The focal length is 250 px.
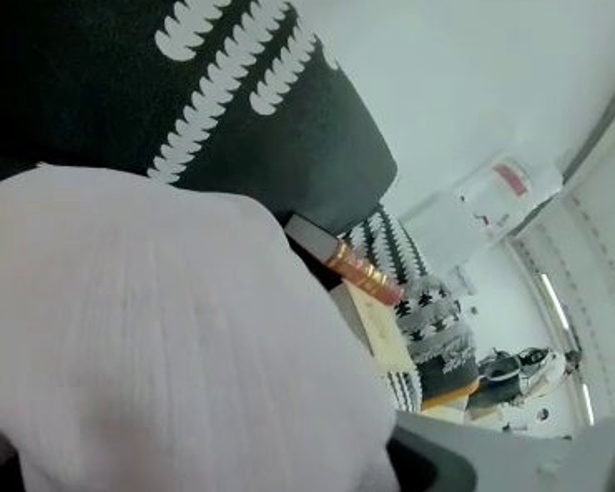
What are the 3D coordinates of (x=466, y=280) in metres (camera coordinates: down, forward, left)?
(0.225, 1.908, -1.247)

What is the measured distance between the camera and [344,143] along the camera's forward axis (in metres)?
0.512

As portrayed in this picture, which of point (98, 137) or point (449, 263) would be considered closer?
point (98, 137)

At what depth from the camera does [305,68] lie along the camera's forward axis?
0.340m

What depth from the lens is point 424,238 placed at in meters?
1.176

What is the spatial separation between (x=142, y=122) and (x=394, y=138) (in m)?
0.651

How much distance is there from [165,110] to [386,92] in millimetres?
489

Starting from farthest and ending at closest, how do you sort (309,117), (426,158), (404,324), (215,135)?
(426,158) > (404,324) > (309,117) > (215,135)

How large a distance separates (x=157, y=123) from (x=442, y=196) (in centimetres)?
121.1

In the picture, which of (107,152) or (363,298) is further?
(363,298)

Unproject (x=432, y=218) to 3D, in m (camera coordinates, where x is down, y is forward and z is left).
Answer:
(-0.134, 1.169, -0.575)

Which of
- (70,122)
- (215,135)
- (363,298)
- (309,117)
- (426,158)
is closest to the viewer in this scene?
(70,122)

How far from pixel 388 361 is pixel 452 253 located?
872 millimetres

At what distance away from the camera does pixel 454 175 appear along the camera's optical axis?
1.120 metres

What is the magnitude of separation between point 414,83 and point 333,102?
29.4 centimetres

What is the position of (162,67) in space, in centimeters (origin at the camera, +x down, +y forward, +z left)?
(-19.8, 21.6, 13.9)

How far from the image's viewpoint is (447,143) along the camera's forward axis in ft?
2.846

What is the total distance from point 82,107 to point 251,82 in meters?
0.202

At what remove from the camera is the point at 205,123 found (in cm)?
29.4

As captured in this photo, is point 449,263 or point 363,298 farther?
point 449,263

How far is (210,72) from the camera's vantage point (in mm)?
256

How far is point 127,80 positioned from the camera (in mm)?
200

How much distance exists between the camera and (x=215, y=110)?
29.0cm
